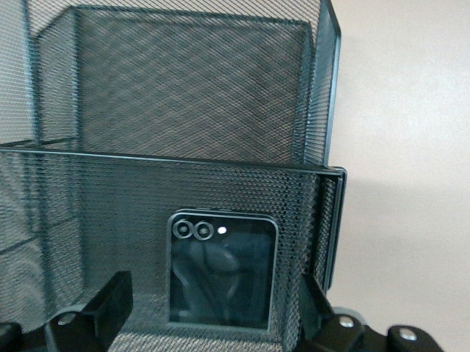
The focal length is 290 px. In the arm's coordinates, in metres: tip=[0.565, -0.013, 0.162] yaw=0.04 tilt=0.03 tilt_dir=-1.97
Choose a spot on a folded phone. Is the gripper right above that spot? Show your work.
Folded phone: pixel (222, 270)
Spot straight below the gripper: (220, 262)
Offset right in the picture ≈ 0.002 m
Offset up in the picture ≈ -0.006 m
Picture right, in the arm's axes = (cos(yaw), sin(yaw)) = (cos(0.04), sin(0.04)) = (0.999, 0.040)
Picture up, in the arm's axes = (-sin(yaw), cos(yaw)) = (-0.040, 0.999)
Move = offset right × picture right + offset up × picture up = 0.002 × (0.999, 0.040) + (-0.006) × (-0.040, 0.999) = (0.002, -0.006) m
Target = tip + move = (0.565, -0.013) + (0.002, -0.006) = (0.567, -0.019) m
Length of the move = √(0.002² + (-0.006)²) = 0.006 m
Lined up (within 0.02 m)? 0.006 < 0.02, so yes
